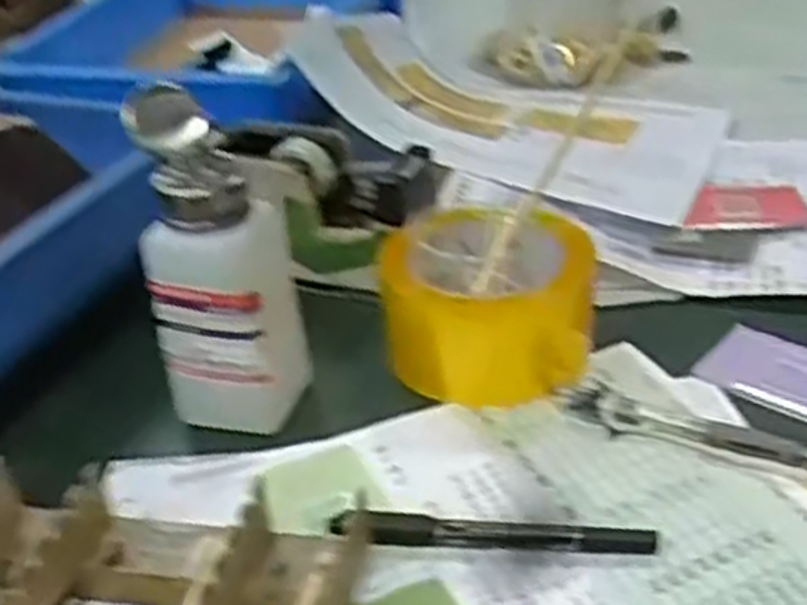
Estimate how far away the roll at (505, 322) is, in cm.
54.0
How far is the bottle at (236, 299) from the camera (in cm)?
48.2
